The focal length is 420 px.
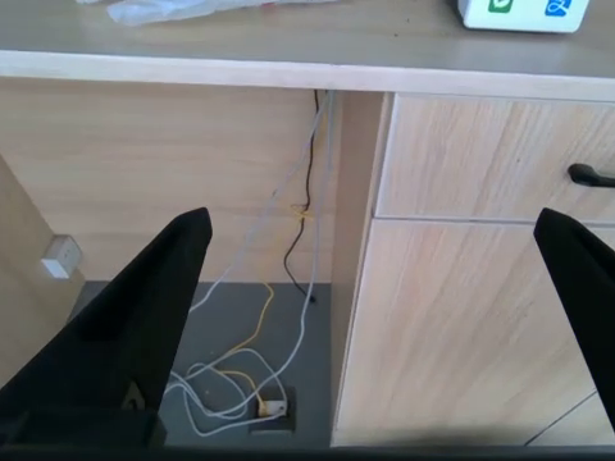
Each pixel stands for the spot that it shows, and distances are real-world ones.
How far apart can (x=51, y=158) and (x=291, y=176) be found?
1.714 ft

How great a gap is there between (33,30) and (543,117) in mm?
362

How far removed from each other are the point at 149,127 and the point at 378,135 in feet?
2.316

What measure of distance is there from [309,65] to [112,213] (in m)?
0.957

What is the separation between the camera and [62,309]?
1.195m

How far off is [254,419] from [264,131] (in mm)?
687

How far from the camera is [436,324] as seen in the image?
0.541 metres

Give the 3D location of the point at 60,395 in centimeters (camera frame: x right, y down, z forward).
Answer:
(-4.1, 2.7, 7.3)

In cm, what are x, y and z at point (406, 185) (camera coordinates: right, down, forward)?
(8.6, -3.9, 36.3)

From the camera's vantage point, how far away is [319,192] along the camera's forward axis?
1.000 meters

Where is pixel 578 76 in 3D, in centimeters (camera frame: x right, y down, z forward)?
(18.6, -10.6, 27.9)

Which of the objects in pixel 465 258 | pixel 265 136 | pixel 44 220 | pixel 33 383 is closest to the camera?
pixel 33 383

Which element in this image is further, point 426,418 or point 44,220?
point 44,220

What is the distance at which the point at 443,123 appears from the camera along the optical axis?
0.309 meters

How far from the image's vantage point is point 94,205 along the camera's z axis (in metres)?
1.084

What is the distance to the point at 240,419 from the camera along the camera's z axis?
104.7 cm

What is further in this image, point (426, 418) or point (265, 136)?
point (265, 136)

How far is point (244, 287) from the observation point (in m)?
1.258

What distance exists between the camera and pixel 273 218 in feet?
3.538

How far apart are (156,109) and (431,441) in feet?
2.962

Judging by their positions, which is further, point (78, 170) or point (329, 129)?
point (78, 170)

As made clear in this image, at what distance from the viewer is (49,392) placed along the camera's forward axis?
0.073 metres

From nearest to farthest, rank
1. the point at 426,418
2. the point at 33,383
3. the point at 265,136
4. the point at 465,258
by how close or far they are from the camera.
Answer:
the point at 33,383 < the point at 465,258 < the point at 426,418 < the point at 265,136
